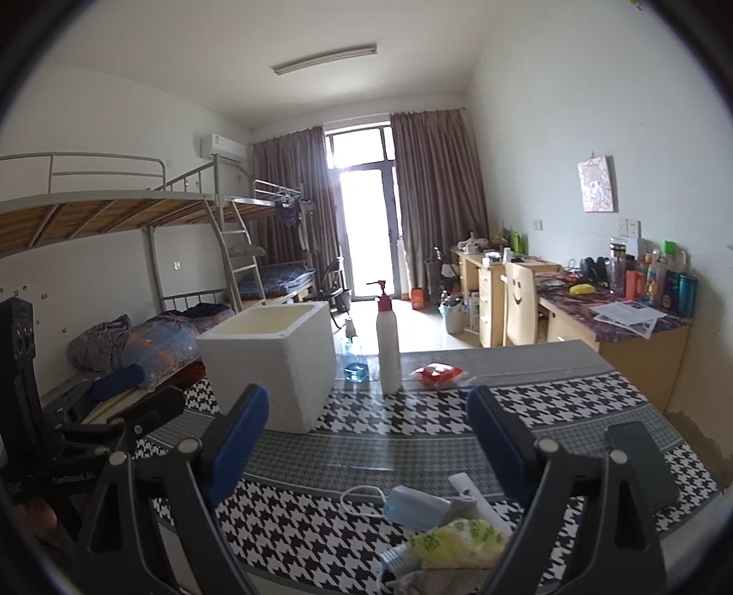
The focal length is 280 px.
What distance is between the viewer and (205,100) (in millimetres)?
2287

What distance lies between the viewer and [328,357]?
47.3cm

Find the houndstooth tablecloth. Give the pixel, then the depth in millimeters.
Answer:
(412, 412), 407 millimeters

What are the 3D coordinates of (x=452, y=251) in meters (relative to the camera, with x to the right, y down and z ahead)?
(1.009, -0.725, 3.189)

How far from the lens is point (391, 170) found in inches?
139.98

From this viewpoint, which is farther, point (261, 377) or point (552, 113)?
point (552, 113)

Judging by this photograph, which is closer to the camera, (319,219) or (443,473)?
(443,473)

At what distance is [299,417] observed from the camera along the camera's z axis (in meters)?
0.37

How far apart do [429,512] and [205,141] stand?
3.86 meters

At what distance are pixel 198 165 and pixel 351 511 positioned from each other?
3.65m

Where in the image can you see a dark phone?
(642,462)

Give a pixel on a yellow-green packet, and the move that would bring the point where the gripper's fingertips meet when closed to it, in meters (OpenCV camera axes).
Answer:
(458, 539), offset (0.065, 0.128, 0.016)

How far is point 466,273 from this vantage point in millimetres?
2544

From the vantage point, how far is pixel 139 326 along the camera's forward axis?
118.1 cm

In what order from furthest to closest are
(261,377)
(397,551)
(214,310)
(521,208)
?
(521,208) > (214,310) > (261,377) > (397,551)

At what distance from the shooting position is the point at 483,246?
2.68m

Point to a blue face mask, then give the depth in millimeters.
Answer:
(414, 506), 212 millimeters

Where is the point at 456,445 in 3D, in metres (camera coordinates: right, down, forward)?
(0.115, 0.173, 0.323)

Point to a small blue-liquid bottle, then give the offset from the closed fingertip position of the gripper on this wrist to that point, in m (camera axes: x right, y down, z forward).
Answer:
[353,357], offset (-0.026, 0.048, 0.384)

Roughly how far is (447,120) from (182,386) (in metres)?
4.23

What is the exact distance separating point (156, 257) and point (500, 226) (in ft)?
12.02

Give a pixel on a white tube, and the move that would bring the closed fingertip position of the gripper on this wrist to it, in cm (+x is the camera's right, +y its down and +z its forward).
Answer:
[469, 488], offset (10.7, 15.1, 11.1)

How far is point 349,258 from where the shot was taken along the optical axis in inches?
156.30
